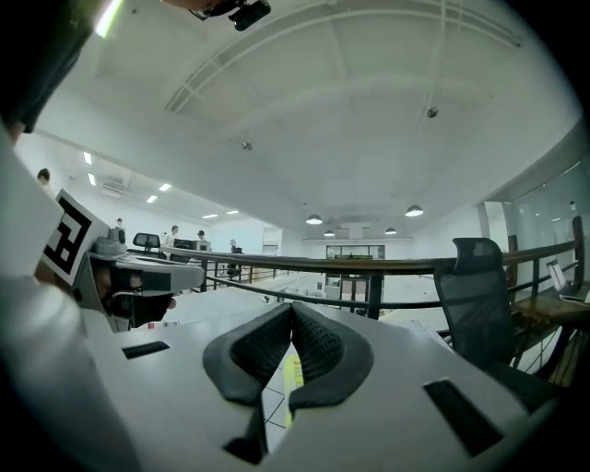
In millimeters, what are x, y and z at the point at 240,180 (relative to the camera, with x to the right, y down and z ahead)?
(-1384, -1431, 3472)

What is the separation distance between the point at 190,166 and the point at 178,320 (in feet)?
9.828

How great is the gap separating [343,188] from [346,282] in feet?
18.629

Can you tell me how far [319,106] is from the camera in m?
2.043

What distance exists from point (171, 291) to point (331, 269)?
0.723 metres

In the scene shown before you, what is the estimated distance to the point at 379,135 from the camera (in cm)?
241.6

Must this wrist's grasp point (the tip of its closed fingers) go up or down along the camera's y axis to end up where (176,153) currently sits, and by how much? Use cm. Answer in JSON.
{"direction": "up", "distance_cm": 157.7}

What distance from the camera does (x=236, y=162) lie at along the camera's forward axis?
10.612 feet

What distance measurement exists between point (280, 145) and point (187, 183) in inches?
88.70

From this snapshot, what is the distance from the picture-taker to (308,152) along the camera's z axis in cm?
322.0

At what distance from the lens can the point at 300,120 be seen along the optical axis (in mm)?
2363

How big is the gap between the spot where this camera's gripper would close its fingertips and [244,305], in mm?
788

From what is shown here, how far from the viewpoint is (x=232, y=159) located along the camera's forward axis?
10.207 feet

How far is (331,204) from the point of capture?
5.582 m

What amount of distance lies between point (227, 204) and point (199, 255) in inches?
93.08

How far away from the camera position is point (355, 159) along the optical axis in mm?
3232

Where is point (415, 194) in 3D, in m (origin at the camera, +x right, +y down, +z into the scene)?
(4.561, -1.433, 4.069)

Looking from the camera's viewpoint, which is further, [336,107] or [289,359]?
[336,107]

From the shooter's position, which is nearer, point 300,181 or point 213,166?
point 213,166

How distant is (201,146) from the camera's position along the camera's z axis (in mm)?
2367

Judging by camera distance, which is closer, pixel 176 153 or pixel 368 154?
pixel 176 153

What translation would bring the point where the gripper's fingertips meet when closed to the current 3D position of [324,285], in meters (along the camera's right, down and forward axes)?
(1.950, 3.078, 7.930)

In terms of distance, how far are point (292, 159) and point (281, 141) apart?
664 mm

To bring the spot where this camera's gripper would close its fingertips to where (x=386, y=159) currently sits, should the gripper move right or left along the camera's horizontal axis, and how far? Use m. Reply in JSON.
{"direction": "right", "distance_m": 2.502}

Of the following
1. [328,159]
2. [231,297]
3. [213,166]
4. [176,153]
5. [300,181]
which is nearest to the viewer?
[231,297]

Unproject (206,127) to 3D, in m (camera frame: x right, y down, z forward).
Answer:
(-1.854, -2.318, 2.328)

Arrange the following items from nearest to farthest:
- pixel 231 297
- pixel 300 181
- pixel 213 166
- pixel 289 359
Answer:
pixel 289 359, pixel 231 297, pixel 213 166, pixel 300 181
